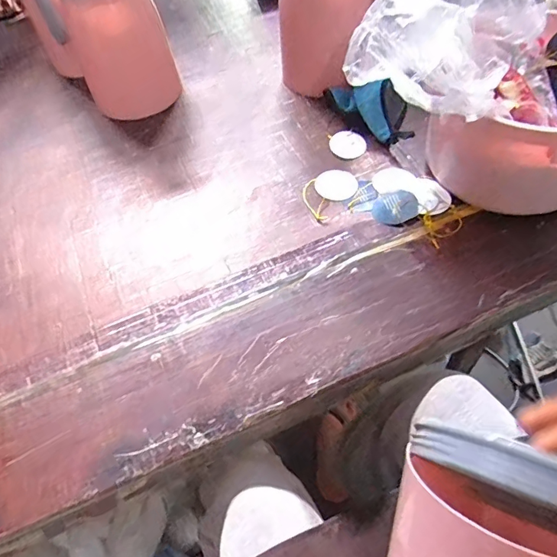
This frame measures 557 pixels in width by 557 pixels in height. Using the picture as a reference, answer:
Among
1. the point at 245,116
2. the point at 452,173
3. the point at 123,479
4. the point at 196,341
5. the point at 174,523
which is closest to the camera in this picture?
the point at 123,479

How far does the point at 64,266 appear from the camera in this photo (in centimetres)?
56.6

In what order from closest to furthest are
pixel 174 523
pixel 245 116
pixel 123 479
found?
pixel 123 479, pixel 245 116, pixel 174 523

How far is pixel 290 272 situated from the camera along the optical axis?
529 mm

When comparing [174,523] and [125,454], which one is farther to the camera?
[174,523]

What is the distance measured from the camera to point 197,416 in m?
0.442

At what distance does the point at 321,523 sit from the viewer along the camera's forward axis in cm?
44.5

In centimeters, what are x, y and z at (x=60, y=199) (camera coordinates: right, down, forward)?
(-29.7, -10.8, 63.6)

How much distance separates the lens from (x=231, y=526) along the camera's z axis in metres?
0.425

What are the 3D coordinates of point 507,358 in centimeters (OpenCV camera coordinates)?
(57.4, 20.0, 117.1)

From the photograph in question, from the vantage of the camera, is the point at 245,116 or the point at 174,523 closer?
the point at 245,116

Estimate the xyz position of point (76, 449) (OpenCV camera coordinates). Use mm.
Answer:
(-188, 159, 435)

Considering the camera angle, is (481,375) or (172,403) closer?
(172,403)

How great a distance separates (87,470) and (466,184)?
1.635 feet

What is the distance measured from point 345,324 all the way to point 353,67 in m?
0.294

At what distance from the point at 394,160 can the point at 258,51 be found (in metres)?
0.372

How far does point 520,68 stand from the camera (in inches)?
21.86

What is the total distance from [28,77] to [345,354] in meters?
0.775

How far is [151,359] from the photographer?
0.481m

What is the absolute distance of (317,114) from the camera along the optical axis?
2.286ft

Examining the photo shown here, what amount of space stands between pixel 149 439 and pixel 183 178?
355 mm

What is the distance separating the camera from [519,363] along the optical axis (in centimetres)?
116.2

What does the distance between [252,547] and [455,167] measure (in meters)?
0.449
